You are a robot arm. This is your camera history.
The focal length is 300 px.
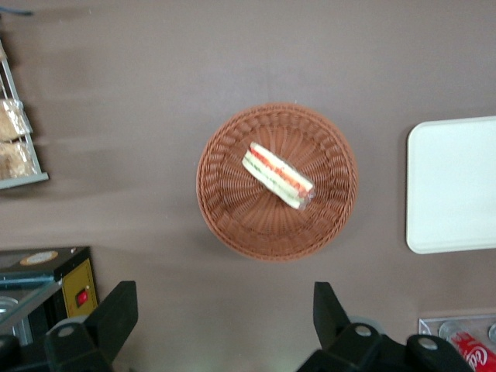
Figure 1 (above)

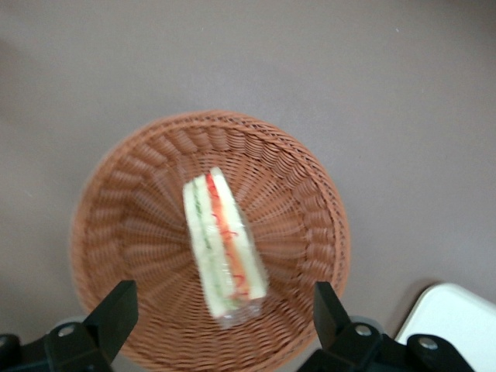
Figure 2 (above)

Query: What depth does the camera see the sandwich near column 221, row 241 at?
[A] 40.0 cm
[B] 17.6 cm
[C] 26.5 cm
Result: [C] 26.5 cm
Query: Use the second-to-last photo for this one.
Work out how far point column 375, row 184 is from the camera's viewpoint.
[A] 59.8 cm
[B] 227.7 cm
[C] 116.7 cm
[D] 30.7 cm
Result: [A] 59.8 cm
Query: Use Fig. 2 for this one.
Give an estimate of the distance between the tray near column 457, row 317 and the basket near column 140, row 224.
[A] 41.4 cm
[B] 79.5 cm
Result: [A] 41.4 cm
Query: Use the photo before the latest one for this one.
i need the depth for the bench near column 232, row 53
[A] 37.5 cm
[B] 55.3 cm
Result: [B] 55.3 cm
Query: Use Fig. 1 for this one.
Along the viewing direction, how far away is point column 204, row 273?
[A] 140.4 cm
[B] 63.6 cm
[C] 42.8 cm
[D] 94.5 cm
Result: [B] 63.6 cm
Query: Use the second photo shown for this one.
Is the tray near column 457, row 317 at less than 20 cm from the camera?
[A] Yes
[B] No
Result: [B] No
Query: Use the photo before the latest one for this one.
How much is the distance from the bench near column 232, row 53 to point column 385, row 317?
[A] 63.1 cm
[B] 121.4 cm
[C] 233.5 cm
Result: [A] 63.1 cm
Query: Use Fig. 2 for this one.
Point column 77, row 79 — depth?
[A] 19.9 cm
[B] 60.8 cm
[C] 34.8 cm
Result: [C] 34.8 cm
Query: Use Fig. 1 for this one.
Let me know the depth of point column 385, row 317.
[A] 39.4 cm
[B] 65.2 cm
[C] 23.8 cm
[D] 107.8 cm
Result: [B] 65.2 cm
